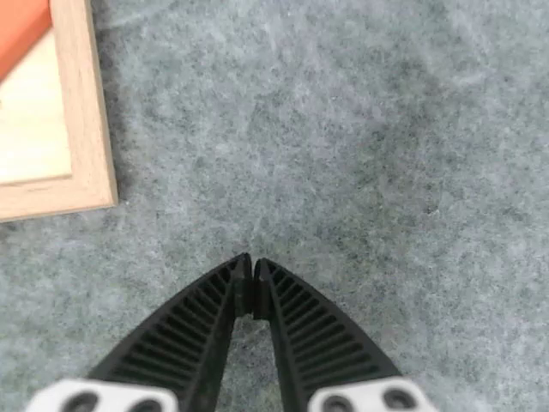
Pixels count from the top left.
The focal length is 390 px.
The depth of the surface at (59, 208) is 11.8 cm.
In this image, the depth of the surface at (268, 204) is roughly 14.0 cm.
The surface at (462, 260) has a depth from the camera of 15.2 cm.
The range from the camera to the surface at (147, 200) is 13.3 cm.
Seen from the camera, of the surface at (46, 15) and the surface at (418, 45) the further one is the surface at (418, 45).
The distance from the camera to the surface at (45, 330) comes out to 12.6 cm.
